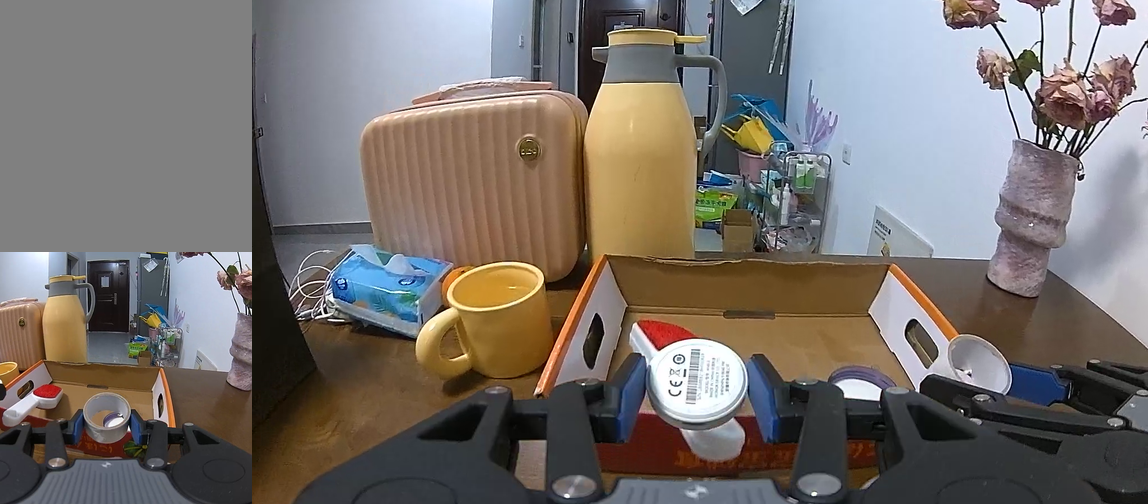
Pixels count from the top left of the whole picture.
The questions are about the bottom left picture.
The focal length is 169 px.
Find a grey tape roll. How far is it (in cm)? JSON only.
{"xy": [106, 433], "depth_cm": 12.1}
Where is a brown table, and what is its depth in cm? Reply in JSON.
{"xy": [219, 414], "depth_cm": 33.3}
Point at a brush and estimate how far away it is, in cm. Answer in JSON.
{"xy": [39, 397], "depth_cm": 28.9}
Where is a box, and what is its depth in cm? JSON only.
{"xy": [101, 366], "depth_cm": 43.1}
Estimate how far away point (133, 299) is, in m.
4.10
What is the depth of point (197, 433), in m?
0.08
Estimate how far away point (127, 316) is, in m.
4.32
